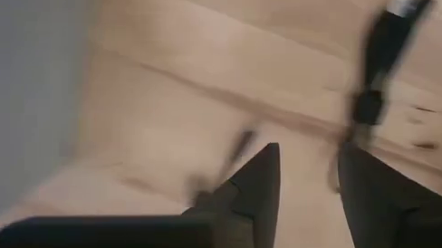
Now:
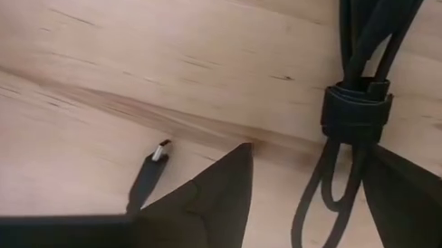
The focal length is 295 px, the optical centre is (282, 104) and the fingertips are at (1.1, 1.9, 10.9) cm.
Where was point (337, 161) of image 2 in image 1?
[354, 138]
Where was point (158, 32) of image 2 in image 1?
[261, 59]
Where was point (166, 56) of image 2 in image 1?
[263, 73]
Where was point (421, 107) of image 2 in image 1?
[400, 108]
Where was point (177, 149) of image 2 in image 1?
[261, 126]
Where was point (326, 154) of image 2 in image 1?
[351, 132]
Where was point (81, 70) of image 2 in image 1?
[209, 76]
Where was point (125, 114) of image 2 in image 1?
[234, 104]
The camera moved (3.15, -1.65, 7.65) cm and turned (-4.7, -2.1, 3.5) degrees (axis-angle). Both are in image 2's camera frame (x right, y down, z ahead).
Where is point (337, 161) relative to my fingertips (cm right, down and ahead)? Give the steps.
In image 1: (354, 138)
Lens distortion: small
Without the rotation = (354, 138) rotated by (4.7, 2.1, -3.5) degrees = (366, 109)
Disparity in y = 109 - 161 = -52 px
Pixels from centre = 109 - 104 = 5 px
Depth = (focal length * move down - pixels from centre * move ahead) / disparity = (295 * (-1.65) - 5 * 7.65) / (-52) = (-486.75 - 38.25) / (-52) = -525 / (-52) = 10.1 cm
Right of the camera = (x - centre x) * depth / focal length = (337 - 282) * 10.1 / 295 = 1.9 cm
Down from the camera = (y - centre y) * depth / focal length = (161 - 104) * 10.1 / 295 = 2.0 cm
From the fingertips = (right, down, depth) - fingertips = (1.9, 2.0, 10.1) - (1.1, 1.9, 10.9) = (0.8, 0.1, -0.8) cm
If I closed now, would that point be between the fingertips? yes
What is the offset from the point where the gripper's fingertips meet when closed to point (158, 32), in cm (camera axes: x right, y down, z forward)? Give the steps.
In image 1: (261, 59)
Lens distortion: small
Without the rotation = (261, 59) rotated by (4.7, 2.1, -3.5) degrees = (268, 35)
Disparity in x = 268 - 158 = 110 px
Pixels from centre = 268 - 282 = -14 px
Depth = (focal length * move right - pixels from centre * move ahead) / disparity = (295 * 3.15 - (-14) * 7.65) / 110 = (929.25 - (-107.1)) / 110 = 1036.35 / 110 = 9.4 cm
Right of the camera = (x - centre x) * depth / focal length = (158 - 282) * 9.4 / 295 = -4.0 cm
Down from the camera = (y - centre y) * depth / focal length = (32 - 104) * 9.4 / 295 = -2.3 cm
From the fingertips = (right, down, depth) - fingertips = (-4.0, -2.3, 9.4) - (1.1, 1.9, 10.9) = (-5.1, -4.2, -1.5) cm
If I closed now, would that point be between the fingertips? no
